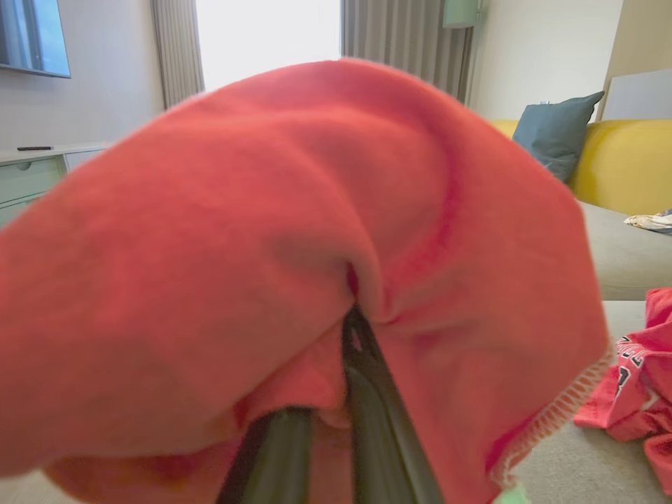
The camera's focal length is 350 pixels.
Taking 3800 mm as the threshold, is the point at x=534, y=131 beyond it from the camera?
no
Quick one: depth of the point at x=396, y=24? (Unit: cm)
326.4
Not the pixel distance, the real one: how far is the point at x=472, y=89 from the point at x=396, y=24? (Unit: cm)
95.1
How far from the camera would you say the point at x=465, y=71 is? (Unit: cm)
344.0
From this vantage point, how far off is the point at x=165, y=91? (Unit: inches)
130.1
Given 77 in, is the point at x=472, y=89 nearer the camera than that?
no
